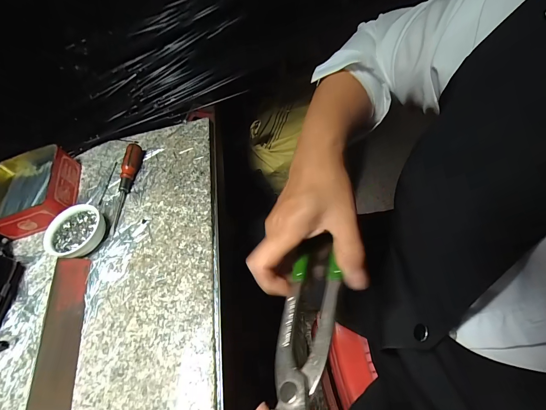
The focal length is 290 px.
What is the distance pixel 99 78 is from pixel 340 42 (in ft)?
2.120

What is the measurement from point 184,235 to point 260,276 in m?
0.177

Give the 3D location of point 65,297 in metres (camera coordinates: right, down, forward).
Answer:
(-0.240, 0.108, 0.332)

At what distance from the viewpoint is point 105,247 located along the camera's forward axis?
376 millimetres

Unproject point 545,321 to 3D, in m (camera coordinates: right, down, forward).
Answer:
(0.156, 0.067, 0.164)

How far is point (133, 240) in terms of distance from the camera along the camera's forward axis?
0.375 m

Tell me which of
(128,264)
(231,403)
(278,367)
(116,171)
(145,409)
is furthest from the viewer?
(231,403)

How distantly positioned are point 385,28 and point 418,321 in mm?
290

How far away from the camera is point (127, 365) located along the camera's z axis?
291 mm

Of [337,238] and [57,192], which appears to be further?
[57,192]

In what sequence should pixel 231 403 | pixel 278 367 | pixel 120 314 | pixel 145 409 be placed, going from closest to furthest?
pixel 278 367 < pixel 145 409 < pixel 120 314 < pixel 231 403

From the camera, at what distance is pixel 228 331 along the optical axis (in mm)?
794

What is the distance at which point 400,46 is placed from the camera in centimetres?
28.0

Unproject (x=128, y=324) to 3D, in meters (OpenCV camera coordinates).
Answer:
(-0.159, 0.131, 0.315)

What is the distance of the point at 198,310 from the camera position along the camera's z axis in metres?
0.308

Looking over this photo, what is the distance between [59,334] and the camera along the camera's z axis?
12.10 inches

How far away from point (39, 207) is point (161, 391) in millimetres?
289

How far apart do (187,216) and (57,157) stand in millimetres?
238

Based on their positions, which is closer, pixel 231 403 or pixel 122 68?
pixel 122 68

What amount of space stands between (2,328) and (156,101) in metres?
0.387

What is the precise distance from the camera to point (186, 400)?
0.869 feet

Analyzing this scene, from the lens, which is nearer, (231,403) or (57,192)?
(57,192)

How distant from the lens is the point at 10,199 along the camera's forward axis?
1.392 ft
